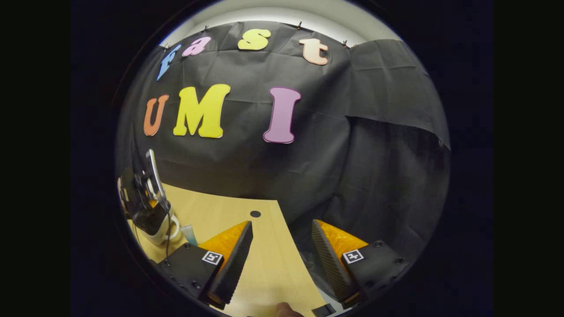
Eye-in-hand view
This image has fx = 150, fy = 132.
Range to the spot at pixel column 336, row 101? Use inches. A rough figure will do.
about 30 in
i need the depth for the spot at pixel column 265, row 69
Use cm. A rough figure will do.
about 59 cm
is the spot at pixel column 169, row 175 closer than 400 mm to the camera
nope
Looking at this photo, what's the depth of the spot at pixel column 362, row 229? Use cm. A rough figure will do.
about 72 cm
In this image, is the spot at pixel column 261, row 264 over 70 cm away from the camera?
nope
